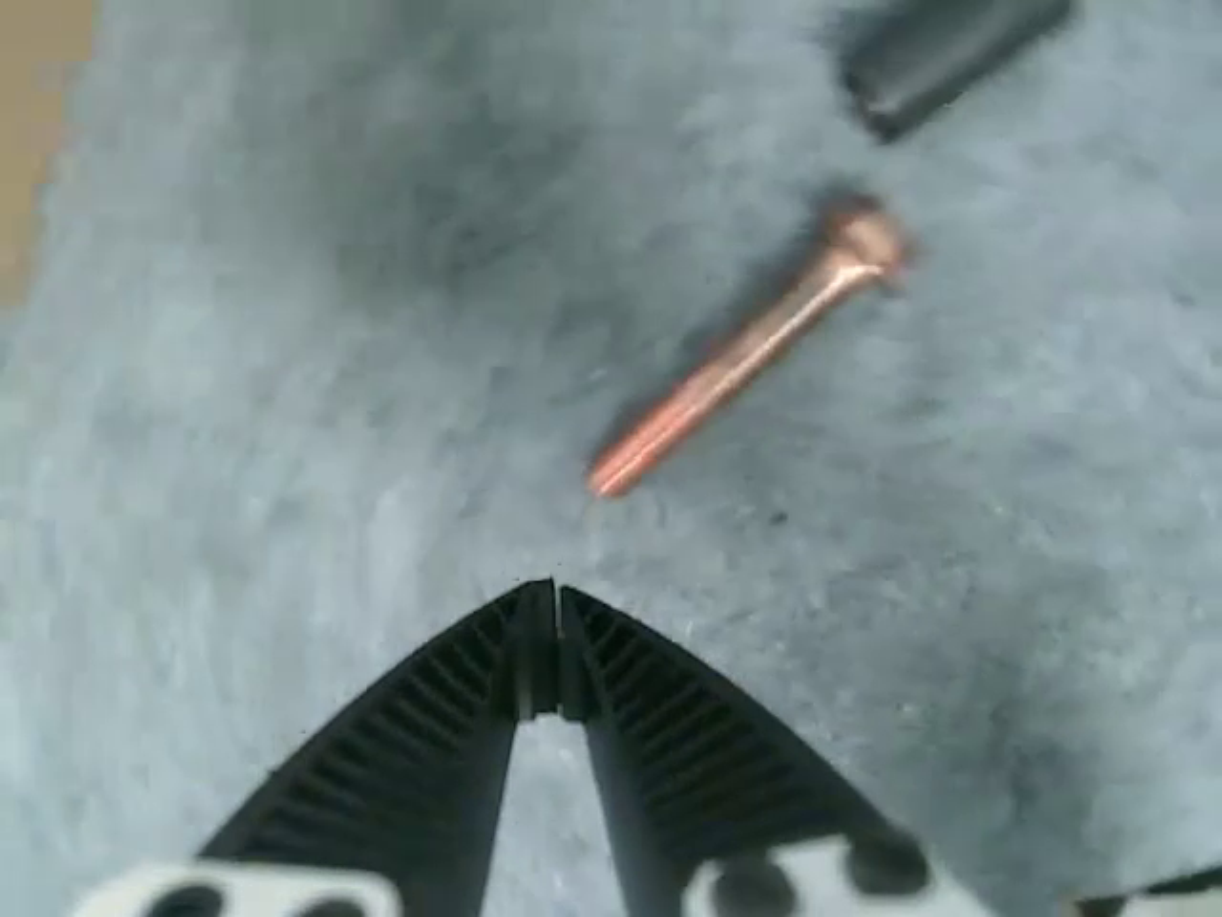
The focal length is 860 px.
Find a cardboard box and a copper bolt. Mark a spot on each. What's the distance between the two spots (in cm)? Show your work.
Cardboard box: at (44, 33), depth ≈ 17.6 cm
Copper bolt: at (863, 249), depth ≈ 15.1 cm
Difference in the image plane ≈ 16.8 cm
Depth difference = 17.6 - 15.1 = 2.5 cm
Distance = √(difference in the image plane² + depth difference²) = √(16.8² + 2.5²) = 17.0 cm
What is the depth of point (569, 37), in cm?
16.4
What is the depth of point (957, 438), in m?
0.172
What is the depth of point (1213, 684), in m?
0.177
